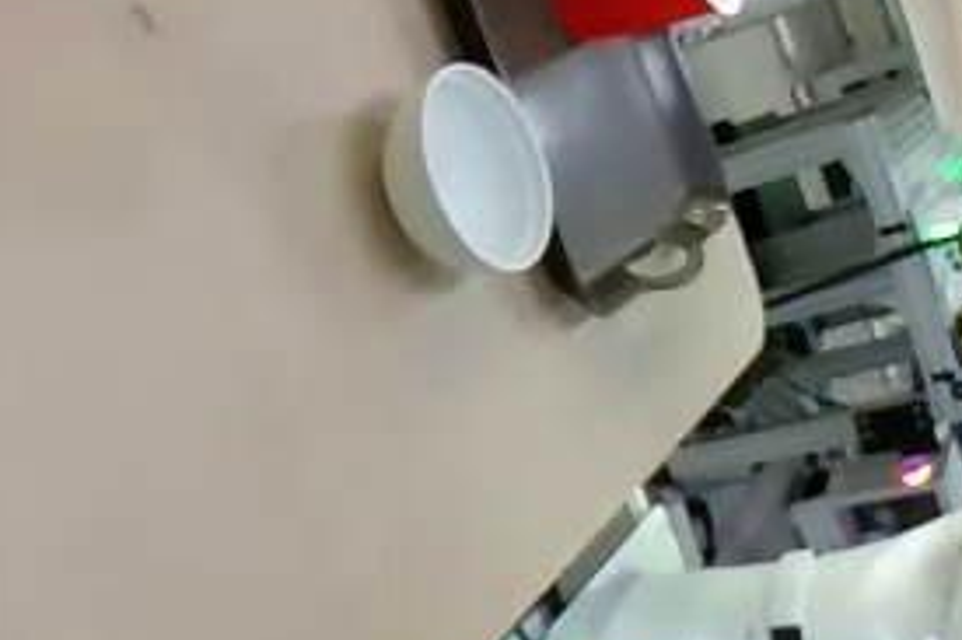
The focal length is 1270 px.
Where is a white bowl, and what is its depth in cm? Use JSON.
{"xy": [463, 166], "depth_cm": 70.7}
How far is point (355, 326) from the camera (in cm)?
70.0
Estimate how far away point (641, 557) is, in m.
1.148
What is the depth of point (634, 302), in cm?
92.5
